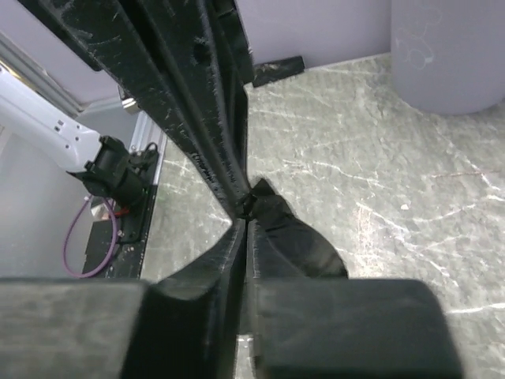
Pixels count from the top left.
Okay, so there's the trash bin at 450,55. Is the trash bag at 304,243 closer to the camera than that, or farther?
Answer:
Closer
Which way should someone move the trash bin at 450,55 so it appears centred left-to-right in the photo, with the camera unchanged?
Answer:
Left
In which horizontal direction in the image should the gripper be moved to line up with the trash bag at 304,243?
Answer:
Right
